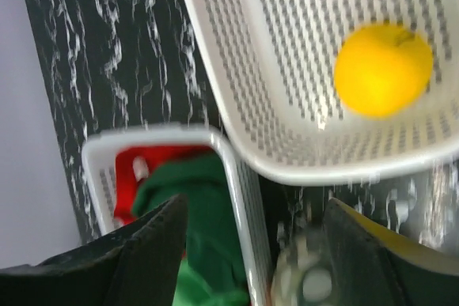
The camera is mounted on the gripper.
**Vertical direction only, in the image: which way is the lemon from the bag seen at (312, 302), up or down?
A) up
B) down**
A)

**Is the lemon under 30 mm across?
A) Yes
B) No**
B)

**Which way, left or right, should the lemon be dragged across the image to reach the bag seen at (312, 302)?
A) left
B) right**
A)

